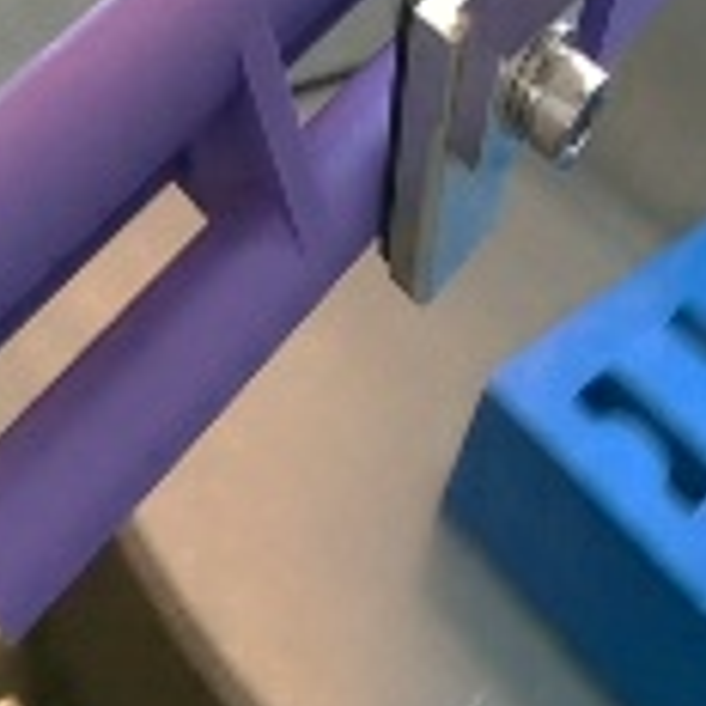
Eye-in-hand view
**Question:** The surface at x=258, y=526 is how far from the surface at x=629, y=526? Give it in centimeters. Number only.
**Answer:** 12.5

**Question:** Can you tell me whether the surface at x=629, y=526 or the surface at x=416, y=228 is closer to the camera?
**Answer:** surface at x=416, y=228

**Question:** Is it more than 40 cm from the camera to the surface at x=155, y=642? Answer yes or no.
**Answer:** No

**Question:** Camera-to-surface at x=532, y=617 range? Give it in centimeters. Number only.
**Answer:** 35.4

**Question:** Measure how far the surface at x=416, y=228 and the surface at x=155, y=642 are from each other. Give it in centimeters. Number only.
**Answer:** 13.8

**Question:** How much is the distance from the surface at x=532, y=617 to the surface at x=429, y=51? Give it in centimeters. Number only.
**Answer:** 26.8

